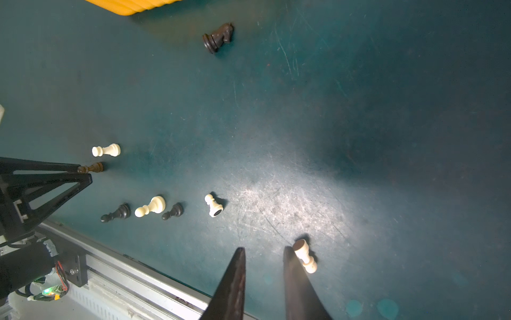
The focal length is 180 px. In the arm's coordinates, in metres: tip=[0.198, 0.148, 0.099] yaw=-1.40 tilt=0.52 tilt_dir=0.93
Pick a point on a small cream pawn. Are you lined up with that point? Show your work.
Small cream pawn: pixel (157, 206)
Going straight down, the gripper lands at: (293, 203)
Gap right in the picture ≈ -0.180 m
Gap up in the picture ≈ -0.024 m
Picture right, in the arm's axes = (cos(yaw), sin(yaw)) = (cos(-1.40), sin(-1.40)) = (0.170, -0.985)
Picture up, in the arm's axes = (-sin(yaw), cos(yaw)) = (0.985, 0.170)
Move = gap right × picture right + gap up × picture up = -0.180 × (0.170, -0.985) + (-0.024) × (0.985, 0.170) = (-0.054, 0.173) m
Goal = tip + move = (0.198, 0.148) + (-0.054, 0.173) = (0.144, 0.321) m
Distance to move = √((-0.054)² + 0.173²) = 0.181 m
Lined up (within 0.02 m)? 0.181 ≥ 0.02, so no
